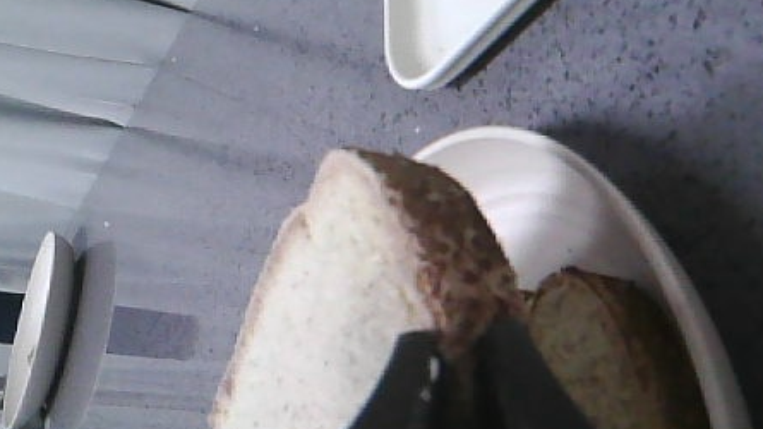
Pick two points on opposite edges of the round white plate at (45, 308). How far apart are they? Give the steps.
True span ≈ 20.1 cm
Edge pixels: (19, 428), (62, 239)
Span in the image = √((62 − 19)² + (428 − 239)²) = 194 px
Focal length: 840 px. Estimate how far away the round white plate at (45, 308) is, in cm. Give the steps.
Distance = focal length × true span / span in the image = 840 × 20.1 / 194 = 87.0 cm
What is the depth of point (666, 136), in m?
0.199
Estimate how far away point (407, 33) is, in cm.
31.8
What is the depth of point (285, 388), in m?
0.168
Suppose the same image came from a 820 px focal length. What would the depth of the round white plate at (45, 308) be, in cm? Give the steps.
Distance = focal length × true span / span in the image = 820 × 20.1 / 194 = 85.0 cm
